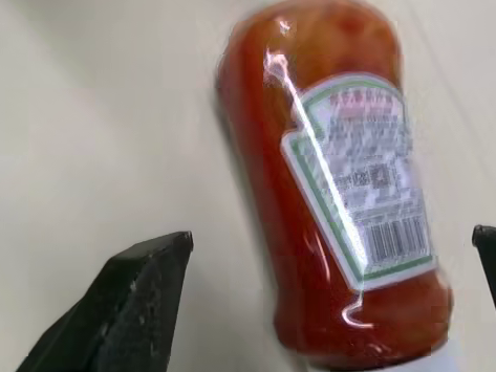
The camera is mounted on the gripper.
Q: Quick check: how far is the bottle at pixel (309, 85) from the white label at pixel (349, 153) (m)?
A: 0.024 metres.
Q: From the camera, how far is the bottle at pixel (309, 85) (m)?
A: 0.127 metres.
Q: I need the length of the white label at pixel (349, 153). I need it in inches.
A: 2.6 inches.
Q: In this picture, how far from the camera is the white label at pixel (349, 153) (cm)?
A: 12.5 centimetres.
